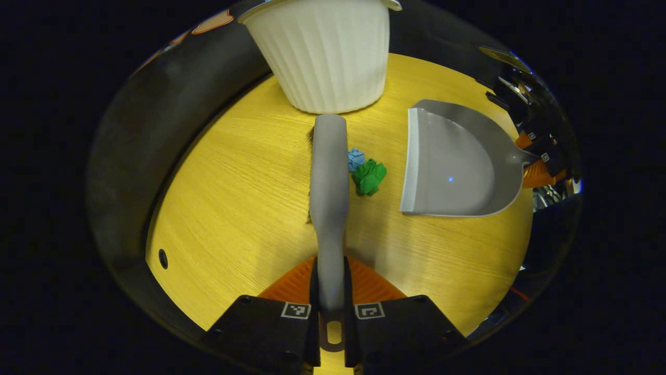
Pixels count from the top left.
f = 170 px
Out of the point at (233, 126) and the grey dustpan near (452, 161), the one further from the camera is the point at (233, 126).
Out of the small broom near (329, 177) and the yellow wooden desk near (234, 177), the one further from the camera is the yellow wooden desk.
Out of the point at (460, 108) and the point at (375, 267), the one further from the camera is the point at (460, 108).
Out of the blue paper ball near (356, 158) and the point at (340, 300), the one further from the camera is the blue paper ball near (356, 158).
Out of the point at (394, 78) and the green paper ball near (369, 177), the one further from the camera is the point at (394, 78).
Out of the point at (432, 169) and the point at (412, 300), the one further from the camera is the point at (432, 169).
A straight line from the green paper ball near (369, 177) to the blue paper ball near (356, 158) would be 30mm long.
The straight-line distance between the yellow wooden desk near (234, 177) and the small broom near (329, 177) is 166mm.
